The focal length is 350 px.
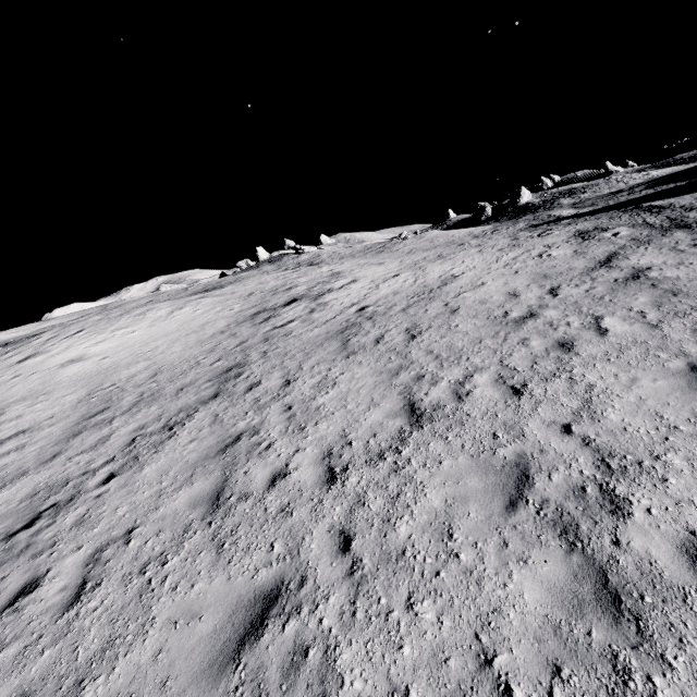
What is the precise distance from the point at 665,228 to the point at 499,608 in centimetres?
1868

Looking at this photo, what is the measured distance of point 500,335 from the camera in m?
9.55

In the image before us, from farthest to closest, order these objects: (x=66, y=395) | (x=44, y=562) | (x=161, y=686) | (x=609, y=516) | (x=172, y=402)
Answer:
(x=66, y=395)
(x=172, y=402)
(x=44, y=562)
(x=609, y=516)
(x=161, y=686)

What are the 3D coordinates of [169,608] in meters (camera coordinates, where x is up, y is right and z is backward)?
(-3.49, -2.41, -4.68)

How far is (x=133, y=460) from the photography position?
8.09 m

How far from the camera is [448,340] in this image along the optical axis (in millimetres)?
10070

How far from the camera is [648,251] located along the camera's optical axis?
13.1 meters

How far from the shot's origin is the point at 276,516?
223 inches

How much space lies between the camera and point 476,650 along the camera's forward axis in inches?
139

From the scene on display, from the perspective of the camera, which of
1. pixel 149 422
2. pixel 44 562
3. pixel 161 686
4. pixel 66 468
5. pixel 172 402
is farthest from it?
pixel 172 402

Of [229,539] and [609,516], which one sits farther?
[229,539]

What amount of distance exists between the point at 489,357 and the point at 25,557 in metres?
10.1

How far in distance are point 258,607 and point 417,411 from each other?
437 centimetres

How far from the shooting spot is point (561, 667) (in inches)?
129

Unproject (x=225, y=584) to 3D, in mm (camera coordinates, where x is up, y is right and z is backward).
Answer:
(-3248, -1688, -4801)

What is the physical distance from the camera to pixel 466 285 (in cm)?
1430

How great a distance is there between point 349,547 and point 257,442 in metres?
3.47

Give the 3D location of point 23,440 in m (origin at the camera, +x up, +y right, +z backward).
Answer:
(-2.66, -9.38, -10.05)

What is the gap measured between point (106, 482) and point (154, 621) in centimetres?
406

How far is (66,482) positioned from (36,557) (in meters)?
2.11

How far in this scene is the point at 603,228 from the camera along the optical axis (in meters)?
18.3

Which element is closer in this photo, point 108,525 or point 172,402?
point 108,525

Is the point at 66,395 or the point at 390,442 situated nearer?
the point at 390,442
